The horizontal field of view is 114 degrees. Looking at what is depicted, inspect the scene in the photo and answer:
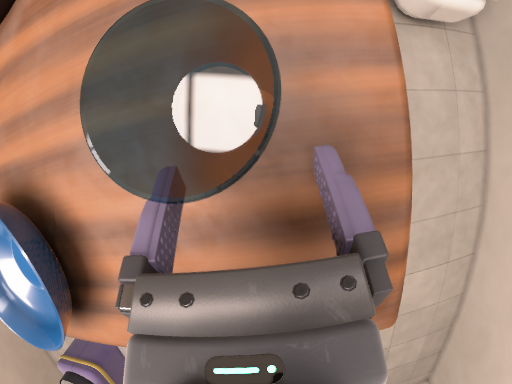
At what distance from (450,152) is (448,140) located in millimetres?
58

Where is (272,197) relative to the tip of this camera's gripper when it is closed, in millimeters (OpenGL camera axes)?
(16, -16, -41)

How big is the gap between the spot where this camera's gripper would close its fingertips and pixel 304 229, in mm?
73

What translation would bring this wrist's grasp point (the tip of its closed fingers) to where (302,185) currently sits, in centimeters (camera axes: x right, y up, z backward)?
(3.6, -0.8, -3.9)

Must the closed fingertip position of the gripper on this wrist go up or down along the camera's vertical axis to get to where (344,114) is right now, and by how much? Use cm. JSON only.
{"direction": "up", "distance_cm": 3.8}

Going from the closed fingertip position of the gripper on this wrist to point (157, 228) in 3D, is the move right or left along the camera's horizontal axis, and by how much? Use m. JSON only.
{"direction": "left", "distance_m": 0.035}

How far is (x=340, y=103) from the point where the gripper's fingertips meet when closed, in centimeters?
7.8

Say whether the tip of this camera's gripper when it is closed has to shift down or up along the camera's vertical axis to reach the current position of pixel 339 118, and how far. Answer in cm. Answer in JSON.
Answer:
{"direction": "up", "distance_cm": 3.5}

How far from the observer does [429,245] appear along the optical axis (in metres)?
1.072

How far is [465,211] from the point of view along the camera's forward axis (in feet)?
3.336

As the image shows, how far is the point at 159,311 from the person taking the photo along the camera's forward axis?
0.063 metres

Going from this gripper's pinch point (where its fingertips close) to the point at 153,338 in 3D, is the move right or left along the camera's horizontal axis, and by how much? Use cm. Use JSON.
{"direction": "left", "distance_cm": 2.3}

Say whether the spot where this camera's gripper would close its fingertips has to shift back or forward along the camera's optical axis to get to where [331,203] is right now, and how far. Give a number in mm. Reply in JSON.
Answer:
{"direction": "back", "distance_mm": 30}

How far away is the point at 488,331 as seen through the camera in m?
0.869

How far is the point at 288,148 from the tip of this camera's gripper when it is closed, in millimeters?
44

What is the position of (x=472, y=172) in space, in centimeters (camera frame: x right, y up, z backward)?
(108.5, 9.8, -96.0)

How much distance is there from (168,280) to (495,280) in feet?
5.246

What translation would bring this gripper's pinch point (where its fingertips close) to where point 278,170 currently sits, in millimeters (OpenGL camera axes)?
(20, 2, -36)

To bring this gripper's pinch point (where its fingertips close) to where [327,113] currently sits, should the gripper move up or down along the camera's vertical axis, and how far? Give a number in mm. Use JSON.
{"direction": "up", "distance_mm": 38}

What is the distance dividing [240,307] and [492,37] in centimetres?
144.8
